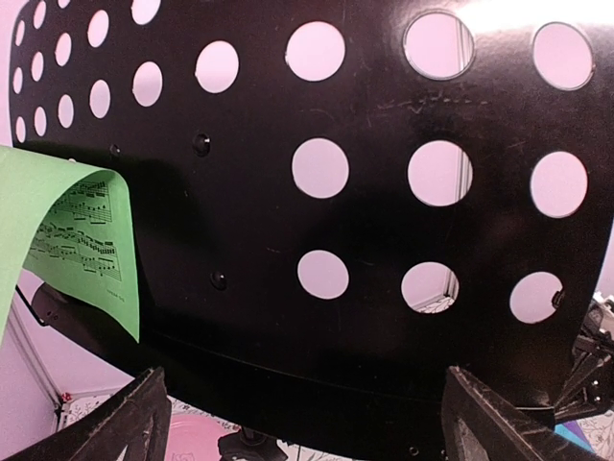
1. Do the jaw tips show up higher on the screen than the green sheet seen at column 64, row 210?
No.
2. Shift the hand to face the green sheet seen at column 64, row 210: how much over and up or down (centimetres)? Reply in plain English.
Move 17.4 centimetres left and 1.4 centimetres up.
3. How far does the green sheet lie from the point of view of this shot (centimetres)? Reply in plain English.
Approximately 19.3 centimetres.
